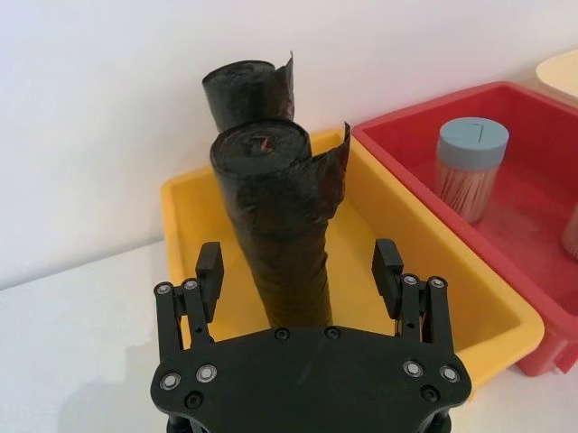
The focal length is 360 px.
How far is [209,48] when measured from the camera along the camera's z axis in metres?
0.27

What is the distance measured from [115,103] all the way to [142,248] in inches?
6.16

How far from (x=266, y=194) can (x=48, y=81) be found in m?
0.20

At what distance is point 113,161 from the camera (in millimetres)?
298

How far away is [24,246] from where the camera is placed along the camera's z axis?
32.5 centimetres

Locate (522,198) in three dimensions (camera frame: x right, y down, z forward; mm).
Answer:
(229, -18, 344)

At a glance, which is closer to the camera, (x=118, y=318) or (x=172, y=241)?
(x=172, y=241)

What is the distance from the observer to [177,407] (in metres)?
0.10

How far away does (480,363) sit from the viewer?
164mm

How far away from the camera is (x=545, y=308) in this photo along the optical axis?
18.7 centimetres

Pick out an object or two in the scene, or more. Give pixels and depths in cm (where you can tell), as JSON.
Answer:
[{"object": "garbage bag", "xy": [284, 226], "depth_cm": 16.0}, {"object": "yellow bin", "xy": [181, 212]}]

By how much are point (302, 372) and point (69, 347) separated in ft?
0.87

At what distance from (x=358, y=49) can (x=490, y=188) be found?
0.17 metres

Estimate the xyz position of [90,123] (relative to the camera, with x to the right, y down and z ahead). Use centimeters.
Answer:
(-15.1, -7.2, 26.9)

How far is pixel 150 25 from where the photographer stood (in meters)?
0.24

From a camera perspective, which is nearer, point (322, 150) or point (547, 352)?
point (547, 352)

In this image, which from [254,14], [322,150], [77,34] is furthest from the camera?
[322,150]

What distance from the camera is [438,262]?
23.8 cm
